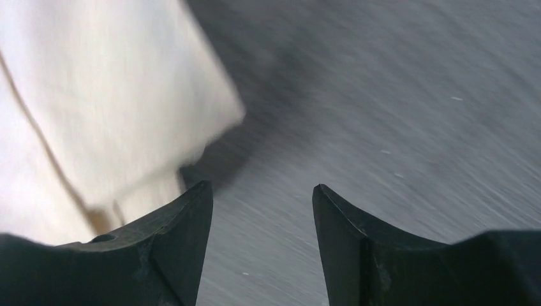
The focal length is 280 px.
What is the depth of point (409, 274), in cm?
5.1
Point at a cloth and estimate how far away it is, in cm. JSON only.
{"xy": [122, 94], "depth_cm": 18.1}
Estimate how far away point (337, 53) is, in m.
0.176
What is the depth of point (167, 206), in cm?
10.6
